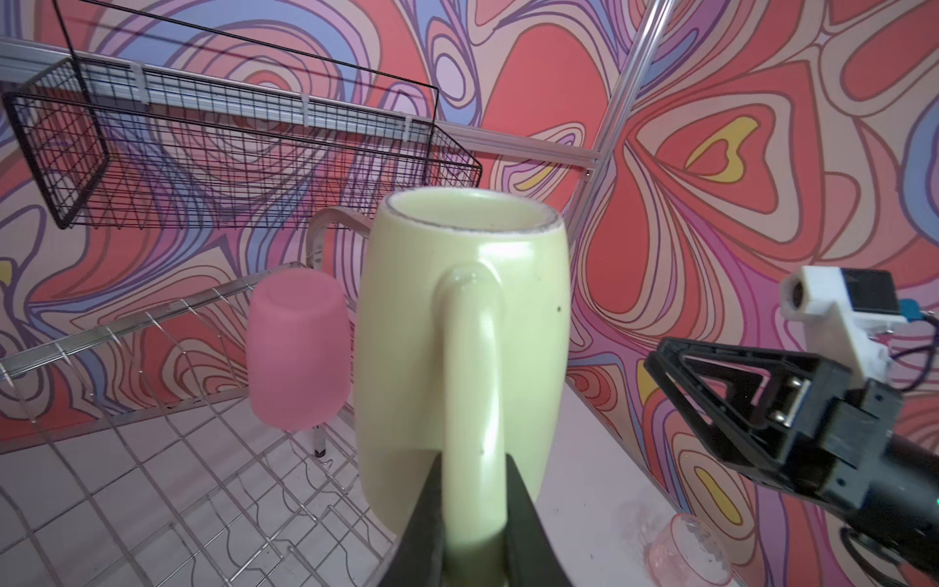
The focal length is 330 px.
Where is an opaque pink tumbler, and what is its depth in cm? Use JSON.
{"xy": [298, 347], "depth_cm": 22.8}
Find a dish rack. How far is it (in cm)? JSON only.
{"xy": [154, 147], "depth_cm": 38.8}
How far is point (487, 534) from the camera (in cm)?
6.7
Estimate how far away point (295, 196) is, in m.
0.495
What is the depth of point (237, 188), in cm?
45.2
